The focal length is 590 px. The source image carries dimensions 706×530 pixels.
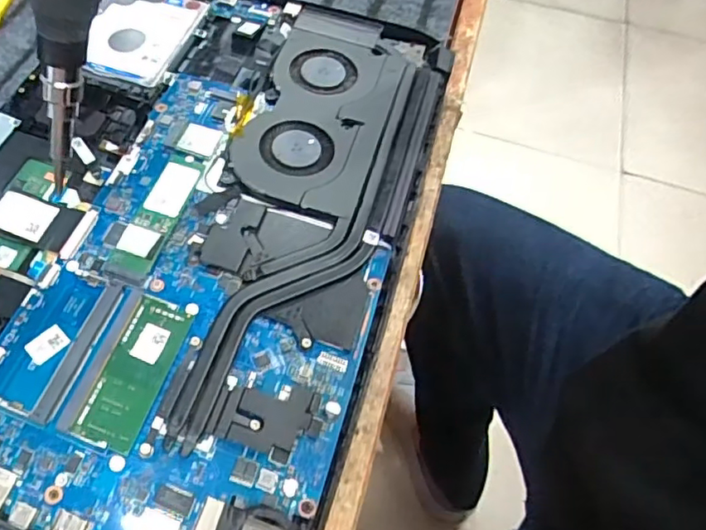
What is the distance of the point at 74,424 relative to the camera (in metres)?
0.228

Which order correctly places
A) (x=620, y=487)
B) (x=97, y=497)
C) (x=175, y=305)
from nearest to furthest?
1. (x=97, y=497)
2. (x=175, y=305)
3. (x=620, y=487)

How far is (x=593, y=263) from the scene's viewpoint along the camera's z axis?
644mm

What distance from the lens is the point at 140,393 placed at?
242 mm

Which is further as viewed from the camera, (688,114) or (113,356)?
(688,114)

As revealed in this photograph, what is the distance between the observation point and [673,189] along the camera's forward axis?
1540mm

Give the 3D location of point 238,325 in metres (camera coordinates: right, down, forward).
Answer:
(-0.056, 0.028, 0.271)

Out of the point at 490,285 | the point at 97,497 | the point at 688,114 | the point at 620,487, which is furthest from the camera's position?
the point at 688,114

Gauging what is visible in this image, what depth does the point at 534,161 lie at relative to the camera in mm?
1546

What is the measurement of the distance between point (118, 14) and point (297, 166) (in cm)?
17.6

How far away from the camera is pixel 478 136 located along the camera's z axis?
154.7 cm

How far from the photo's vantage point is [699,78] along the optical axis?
1783 mm

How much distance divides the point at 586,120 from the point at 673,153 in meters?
0.205

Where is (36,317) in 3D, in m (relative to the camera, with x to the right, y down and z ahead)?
(-0.150, 0.025, 0.252)

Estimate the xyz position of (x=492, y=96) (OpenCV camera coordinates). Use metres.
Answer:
(0.332, -0.432, 1.587)

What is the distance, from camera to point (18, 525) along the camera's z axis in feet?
0.675

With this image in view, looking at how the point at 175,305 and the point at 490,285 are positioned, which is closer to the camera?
the point at 175,305

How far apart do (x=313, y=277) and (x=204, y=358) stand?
0.221 feet

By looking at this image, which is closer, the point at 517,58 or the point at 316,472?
the point at 316,472

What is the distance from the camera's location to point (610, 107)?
1678 millimetres

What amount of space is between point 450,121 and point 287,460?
251 mm

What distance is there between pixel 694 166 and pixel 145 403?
63.96 inches

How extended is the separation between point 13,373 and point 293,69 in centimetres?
24.4
